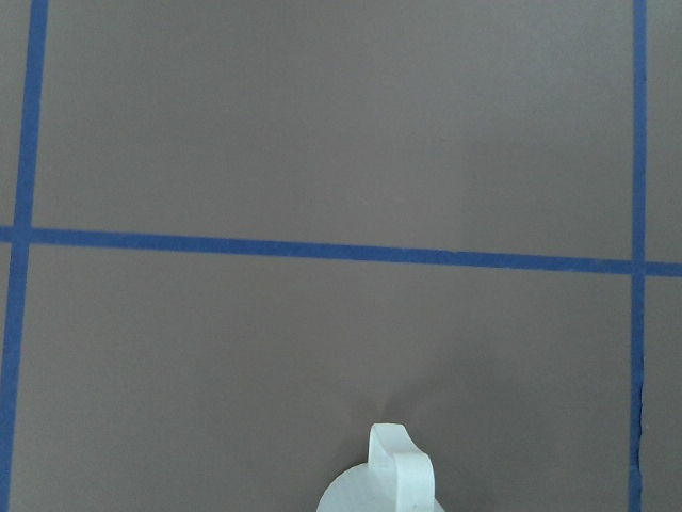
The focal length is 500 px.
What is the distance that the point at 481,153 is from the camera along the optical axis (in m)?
0.331

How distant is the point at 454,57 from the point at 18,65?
10.74 inches

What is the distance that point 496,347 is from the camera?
1.066 ft

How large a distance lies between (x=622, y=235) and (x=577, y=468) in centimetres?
16.0

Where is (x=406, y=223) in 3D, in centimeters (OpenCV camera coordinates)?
(4.2, -2.3, 32.2)

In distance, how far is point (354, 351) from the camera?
314mm

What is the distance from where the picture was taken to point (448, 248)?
1.065 feet

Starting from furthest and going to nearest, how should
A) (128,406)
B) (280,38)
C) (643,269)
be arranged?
1. (643,269)
2. (280,38)
3. (128,406)

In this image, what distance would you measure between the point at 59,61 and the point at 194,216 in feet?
0.406

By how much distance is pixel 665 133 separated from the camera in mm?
349

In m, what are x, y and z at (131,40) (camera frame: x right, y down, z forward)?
(-0.130, -0.135, 0.306)

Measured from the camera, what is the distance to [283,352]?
0.308 meters

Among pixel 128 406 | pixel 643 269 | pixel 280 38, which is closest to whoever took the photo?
pixel 128 406

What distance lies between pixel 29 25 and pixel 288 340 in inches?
9.77

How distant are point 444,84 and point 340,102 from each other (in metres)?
0.072

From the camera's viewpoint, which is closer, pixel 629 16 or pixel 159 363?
pixel 159 363

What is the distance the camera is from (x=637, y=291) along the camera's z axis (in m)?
0.341

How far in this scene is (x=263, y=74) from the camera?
0.315 metres

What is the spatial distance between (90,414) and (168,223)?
4.80 inches

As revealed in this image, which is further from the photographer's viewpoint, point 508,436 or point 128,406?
point 508,436

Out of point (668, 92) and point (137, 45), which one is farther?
point (668, 92)

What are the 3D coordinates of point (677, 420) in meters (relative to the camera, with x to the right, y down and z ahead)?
(0.230, 0.111, 0.338)

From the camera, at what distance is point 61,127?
0.977 ft
